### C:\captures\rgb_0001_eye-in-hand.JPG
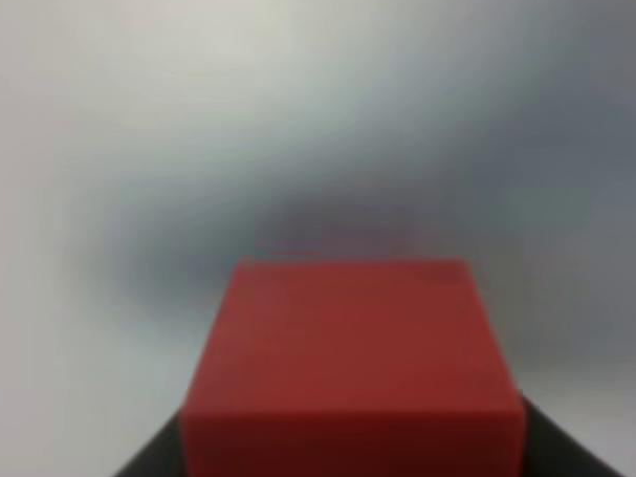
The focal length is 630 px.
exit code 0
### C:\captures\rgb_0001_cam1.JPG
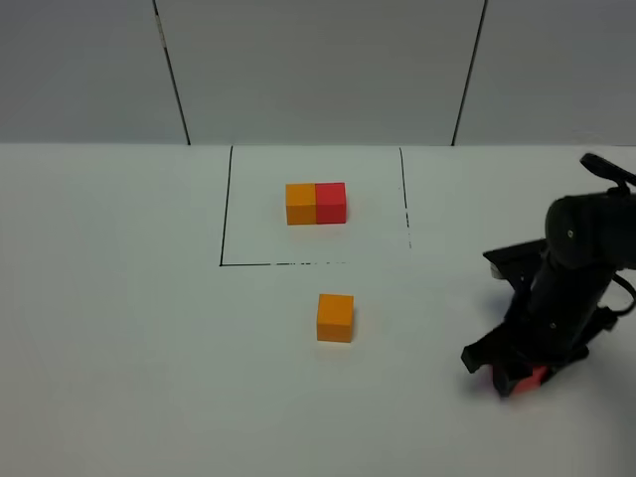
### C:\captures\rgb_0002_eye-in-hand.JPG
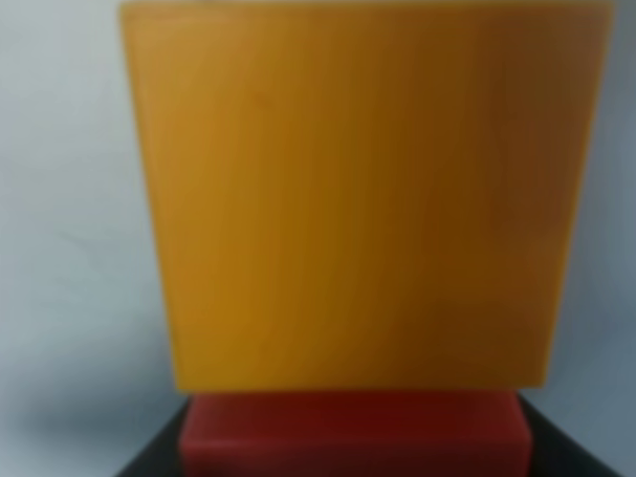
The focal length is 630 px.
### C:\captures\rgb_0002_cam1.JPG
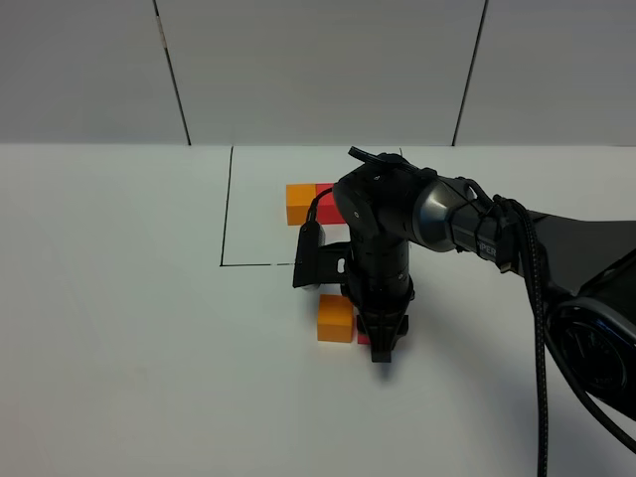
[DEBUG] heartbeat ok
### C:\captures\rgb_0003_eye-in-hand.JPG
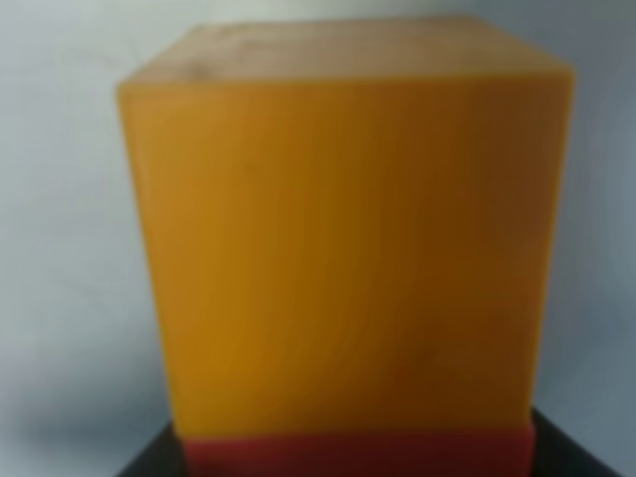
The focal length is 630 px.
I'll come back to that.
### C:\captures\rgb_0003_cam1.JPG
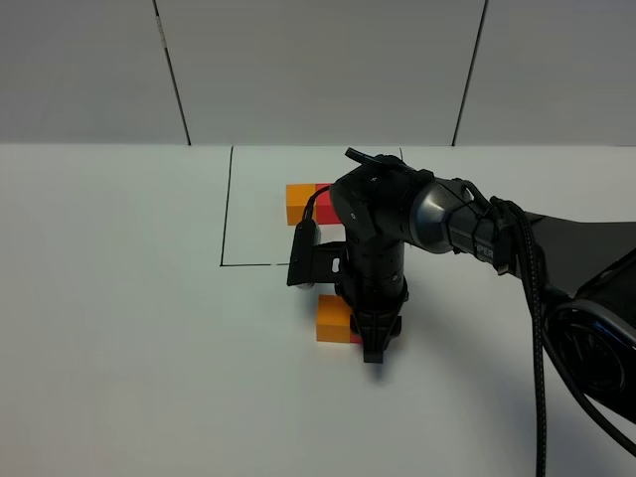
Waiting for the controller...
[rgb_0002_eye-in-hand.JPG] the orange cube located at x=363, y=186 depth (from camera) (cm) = 7.4
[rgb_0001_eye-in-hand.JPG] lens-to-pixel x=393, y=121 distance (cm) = 10.8
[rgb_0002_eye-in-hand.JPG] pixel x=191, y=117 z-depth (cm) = 7.0
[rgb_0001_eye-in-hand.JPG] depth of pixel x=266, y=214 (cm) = 11.8
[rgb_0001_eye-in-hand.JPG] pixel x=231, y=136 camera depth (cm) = 11.1
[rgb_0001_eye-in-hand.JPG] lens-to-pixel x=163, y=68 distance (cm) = 10.7
